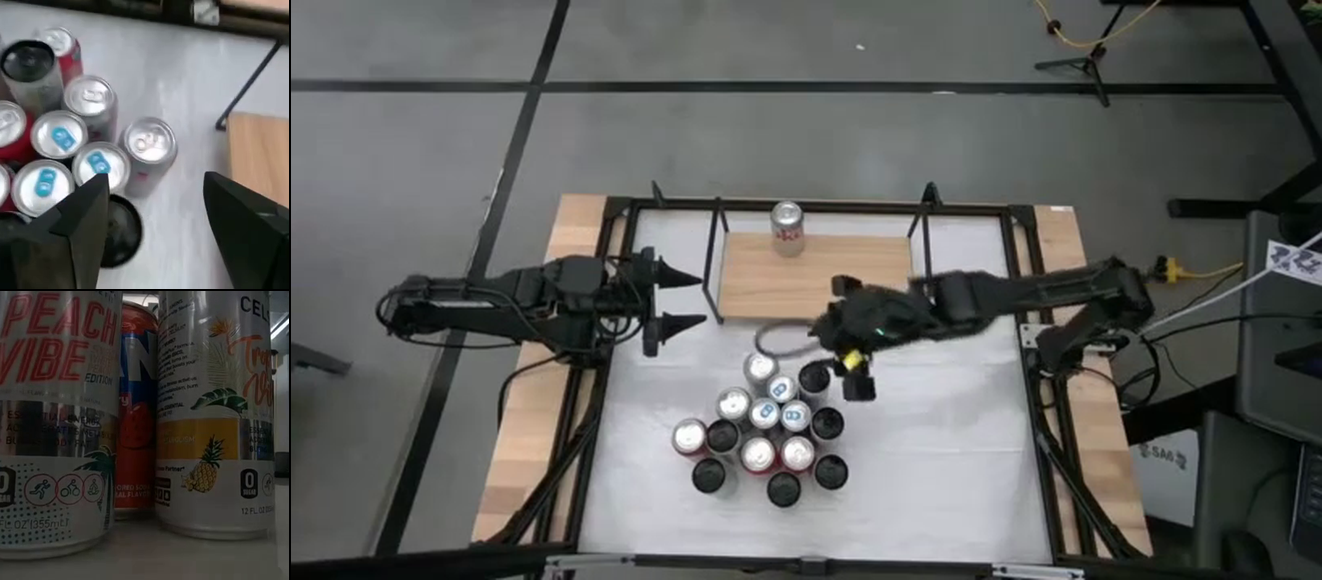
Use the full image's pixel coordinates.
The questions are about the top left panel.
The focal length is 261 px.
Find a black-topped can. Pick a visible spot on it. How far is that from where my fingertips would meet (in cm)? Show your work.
Where the fingertips would meet: pixel (156, 188), depth ≈ 10.9 cm
Black-topped can: pixel (116, 229), depth ≈ 20.8 cm
Ahead = object depth − fingertip depth = 20.8 − 10.9 = 9.9 cm
Right of the fingertips ≈ -2.2 cm
Down from the fingertips ≈ 4.9 cm
Total distance = √(ahead² + right² + down²) = √(9.9² + (-2.2)² + 4.9²) = 11.3 cm
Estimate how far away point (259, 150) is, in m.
0.383
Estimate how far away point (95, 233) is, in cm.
8.2
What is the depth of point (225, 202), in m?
0.087
